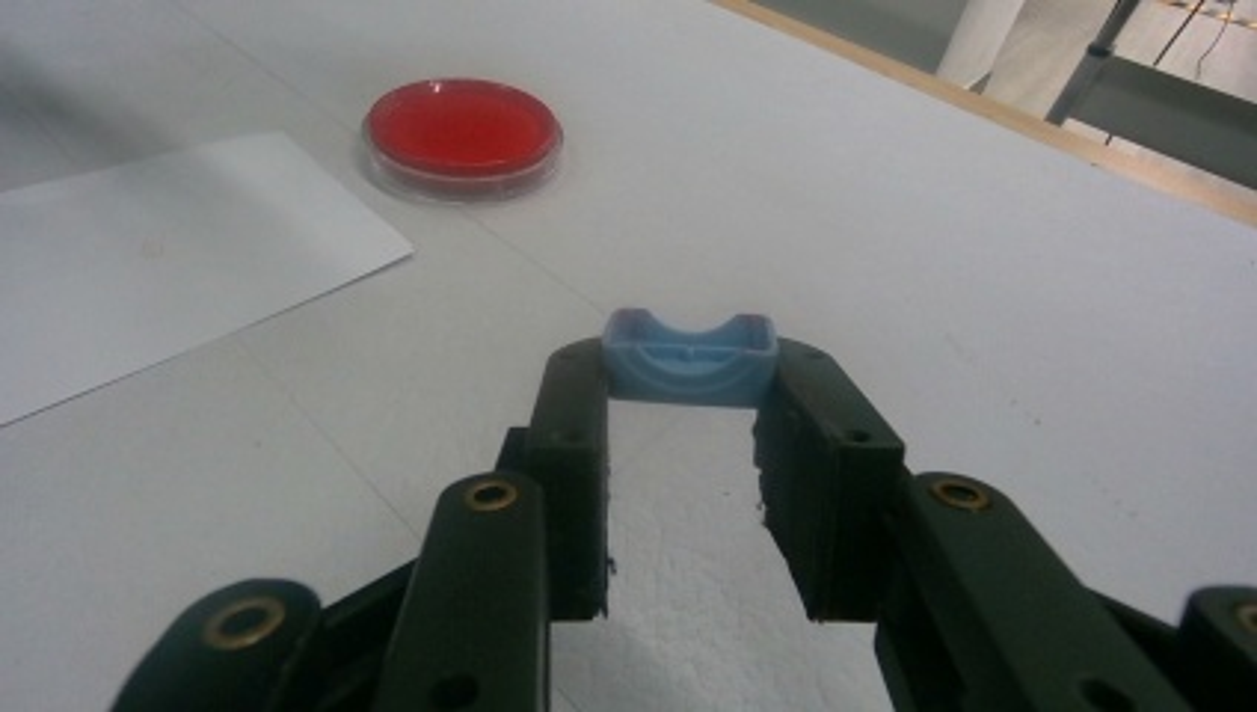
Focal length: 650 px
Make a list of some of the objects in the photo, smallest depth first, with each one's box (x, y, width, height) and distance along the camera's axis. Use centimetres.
1. white paper sheet: [0, 134, 412, 290], 19.7 cm
2. red petri dish: [365, 77, 198, 122], 25.6 cm
3. gray chair: [1047, 0, 210, 187], 134.7 cm

